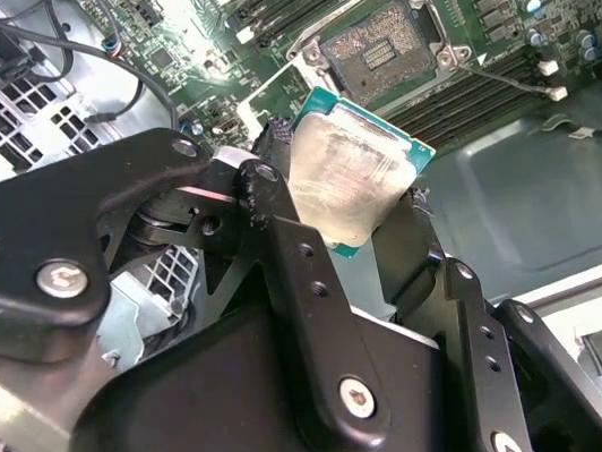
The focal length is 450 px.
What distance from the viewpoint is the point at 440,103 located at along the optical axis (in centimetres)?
29.7

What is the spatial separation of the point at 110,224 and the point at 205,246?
1.15 inches

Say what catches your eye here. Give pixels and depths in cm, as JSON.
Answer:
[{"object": "cpu", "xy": [347, 180], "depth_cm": 14.5}]

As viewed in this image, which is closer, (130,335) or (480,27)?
(480,27)

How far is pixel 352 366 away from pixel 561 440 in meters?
0.056

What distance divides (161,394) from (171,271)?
0.298m

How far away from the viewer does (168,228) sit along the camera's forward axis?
0.341ft

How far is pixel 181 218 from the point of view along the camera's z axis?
0.105 metres

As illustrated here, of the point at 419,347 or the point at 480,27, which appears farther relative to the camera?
the point at 480,27

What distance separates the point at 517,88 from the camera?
11.39 inches

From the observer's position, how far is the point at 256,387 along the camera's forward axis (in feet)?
0.215

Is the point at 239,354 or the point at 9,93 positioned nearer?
the point at 239,354

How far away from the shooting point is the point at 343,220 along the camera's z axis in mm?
154

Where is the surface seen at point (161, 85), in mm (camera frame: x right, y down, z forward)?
(-95, -95, 301)

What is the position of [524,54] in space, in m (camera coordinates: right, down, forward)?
(0.142, -0.108, 0.275)

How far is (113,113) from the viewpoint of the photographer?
32.1 cm

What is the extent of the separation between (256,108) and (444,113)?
0.129 meters

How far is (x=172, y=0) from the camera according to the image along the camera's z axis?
26.8cm
